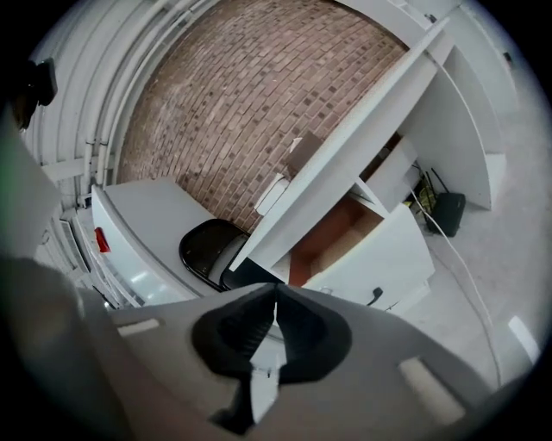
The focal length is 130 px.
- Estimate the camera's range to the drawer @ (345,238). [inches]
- 16.2 in
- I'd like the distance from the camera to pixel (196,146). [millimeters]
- 782 mm
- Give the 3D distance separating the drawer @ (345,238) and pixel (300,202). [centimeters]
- 24.7 cm
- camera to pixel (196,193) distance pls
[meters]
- 0.905 m
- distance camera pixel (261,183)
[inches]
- 32.5 in
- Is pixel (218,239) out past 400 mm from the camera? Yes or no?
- yes
